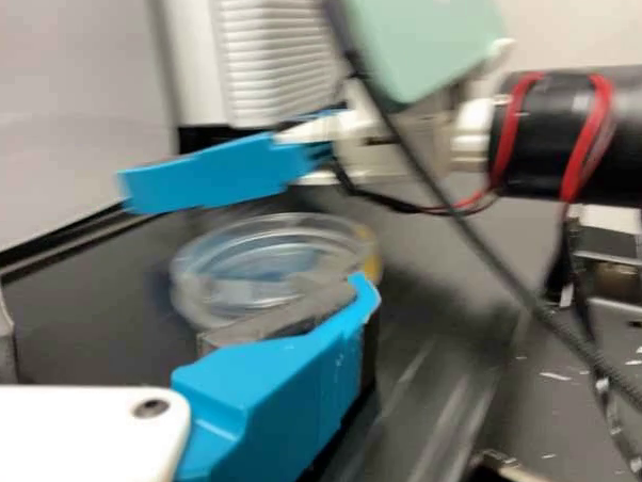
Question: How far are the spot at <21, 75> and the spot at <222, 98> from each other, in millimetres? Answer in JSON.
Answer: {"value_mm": 179}

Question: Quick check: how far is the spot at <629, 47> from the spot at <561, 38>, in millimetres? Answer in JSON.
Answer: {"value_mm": 90}

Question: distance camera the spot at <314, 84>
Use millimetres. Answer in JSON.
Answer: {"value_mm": 516}

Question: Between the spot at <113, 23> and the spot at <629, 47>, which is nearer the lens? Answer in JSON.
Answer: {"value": "spot at <113, 23>"}

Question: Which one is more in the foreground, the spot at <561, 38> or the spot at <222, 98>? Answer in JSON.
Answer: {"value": "spot at <222, 98>"}

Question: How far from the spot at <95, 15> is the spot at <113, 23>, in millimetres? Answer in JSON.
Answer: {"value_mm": 18}

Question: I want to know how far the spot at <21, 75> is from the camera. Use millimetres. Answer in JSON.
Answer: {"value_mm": 332}

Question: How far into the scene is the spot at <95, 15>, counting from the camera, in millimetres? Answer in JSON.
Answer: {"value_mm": 371}

